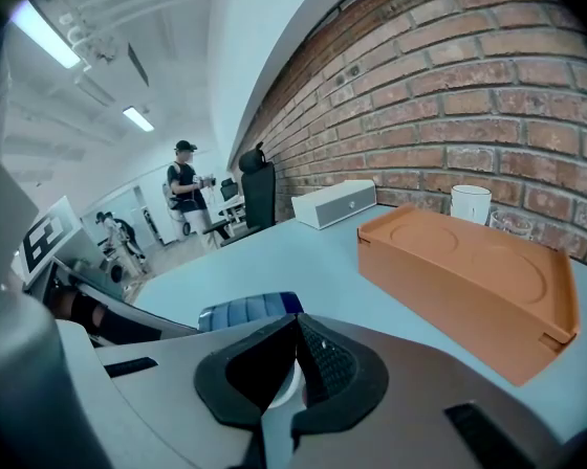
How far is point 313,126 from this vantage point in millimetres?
602

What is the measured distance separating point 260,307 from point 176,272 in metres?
0.434

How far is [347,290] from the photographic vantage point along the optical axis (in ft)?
0.684

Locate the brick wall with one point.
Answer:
[499, 87]

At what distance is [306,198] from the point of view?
464 millimetres

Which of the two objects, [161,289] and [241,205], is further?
[241,205]

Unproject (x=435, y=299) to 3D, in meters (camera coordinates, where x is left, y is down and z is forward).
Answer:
(-0.135, 0.062, 0.113)

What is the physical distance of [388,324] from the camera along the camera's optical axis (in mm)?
144

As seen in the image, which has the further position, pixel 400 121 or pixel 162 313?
pixel 400 121

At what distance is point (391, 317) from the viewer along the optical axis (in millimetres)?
150

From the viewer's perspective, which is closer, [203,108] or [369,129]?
[369,129]

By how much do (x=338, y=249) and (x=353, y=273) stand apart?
8.1cm

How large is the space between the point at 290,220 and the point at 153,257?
4674 millimetres

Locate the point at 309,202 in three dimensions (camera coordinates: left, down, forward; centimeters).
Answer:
(-4.3, -8.6, 41.8)

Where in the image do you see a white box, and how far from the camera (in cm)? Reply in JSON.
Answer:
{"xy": [333, 202], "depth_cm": 41.0}

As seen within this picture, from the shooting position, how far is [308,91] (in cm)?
52.9

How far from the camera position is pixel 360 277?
8.73 inches

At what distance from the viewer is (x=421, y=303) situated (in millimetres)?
130

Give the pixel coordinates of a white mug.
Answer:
(470, 203)

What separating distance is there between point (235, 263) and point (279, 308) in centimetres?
27.1
